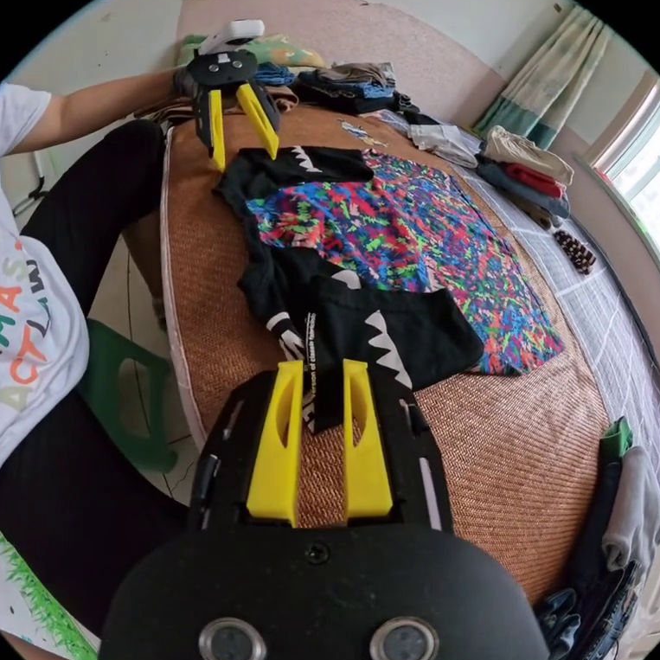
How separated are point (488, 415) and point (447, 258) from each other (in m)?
0.29

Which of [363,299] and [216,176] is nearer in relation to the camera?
[363,299]

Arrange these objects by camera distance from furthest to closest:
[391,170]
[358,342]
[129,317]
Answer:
[129,317], [391,170], [358,342]

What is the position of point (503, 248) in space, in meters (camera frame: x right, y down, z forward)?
(0.434, -0.222, 0.514)

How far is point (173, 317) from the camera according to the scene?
0.26m

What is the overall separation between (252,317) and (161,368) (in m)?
0.78

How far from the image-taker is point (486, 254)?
47.8cm

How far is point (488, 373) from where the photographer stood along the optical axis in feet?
1.04

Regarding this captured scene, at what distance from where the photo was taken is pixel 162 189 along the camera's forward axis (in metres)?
0.36

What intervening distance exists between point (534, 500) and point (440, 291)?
36.5 centimetres

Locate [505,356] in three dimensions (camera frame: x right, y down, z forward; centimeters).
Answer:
(29.6, 3.5, 34.6)

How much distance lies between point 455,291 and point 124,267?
142.0 cm

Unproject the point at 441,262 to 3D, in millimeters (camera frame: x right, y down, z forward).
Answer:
(198, -126, 407)

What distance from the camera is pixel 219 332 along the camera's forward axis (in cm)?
25.7

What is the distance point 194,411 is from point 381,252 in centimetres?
33.7

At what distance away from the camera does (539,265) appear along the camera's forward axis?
0.57 m

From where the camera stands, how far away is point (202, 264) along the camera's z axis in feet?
0.97

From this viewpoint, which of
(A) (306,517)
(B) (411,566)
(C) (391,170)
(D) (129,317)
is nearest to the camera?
(B) (411,566)

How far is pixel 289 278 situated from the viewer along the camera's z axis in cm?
28.9

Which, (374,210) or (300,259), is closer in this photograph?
(300,259)

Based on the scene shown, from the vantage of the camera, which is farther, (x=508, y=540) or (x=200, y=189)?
(x=200, y=189)

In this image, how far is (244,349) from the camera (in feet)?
0.83

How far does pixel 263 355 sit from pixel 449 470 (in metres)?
0.25
